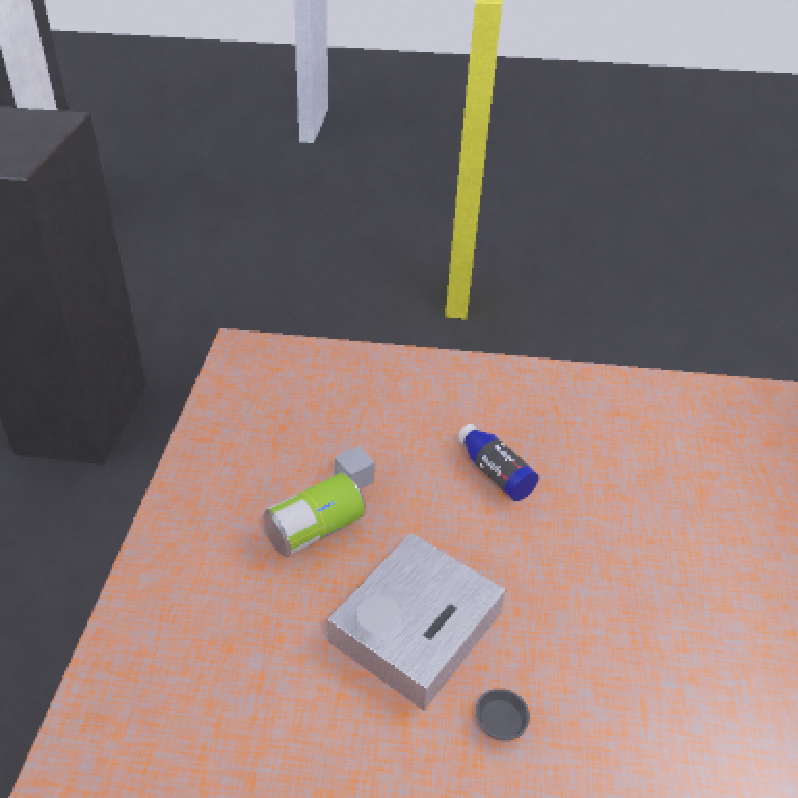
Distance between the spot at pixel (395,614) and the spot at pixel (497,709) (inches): 6
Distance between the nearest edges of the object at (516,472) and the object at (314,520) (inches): 7
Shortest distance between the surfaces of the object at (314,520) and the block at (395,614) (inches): 3
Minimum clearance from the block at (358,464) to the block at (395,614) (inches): 5
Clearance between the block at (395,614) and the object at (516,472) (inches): 6
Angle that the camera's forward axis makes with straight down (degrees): 49
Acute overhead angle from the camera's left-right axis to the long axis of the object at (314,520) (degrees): 37
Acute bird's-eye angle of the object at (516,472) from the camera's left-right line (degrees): 54
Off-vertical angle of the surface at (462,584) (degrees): 90
